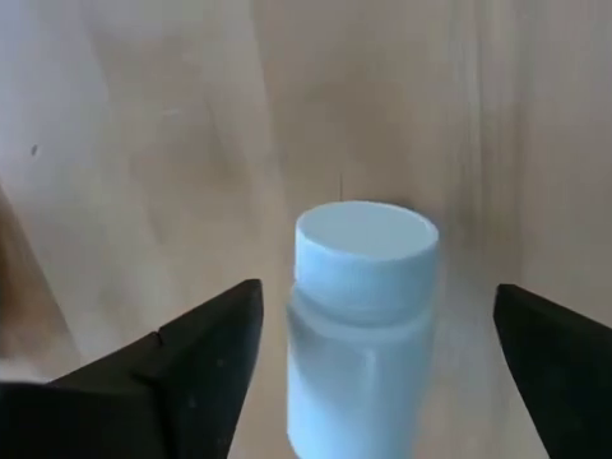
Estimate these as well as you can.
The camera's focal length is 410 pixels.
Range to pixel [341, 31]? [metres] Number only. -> 0.109
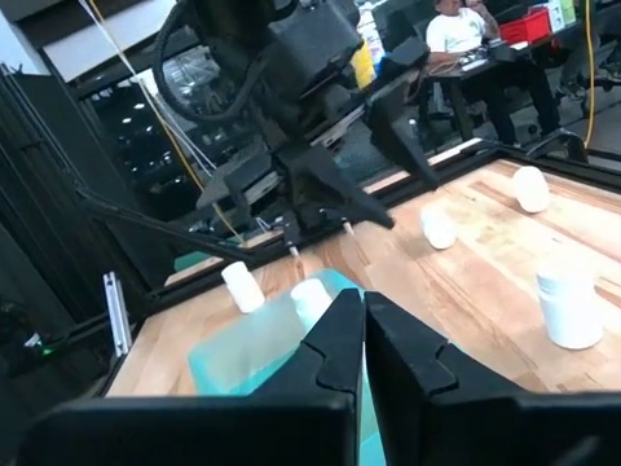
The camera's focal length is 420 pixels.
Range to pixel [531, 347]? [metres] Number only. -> 0.345
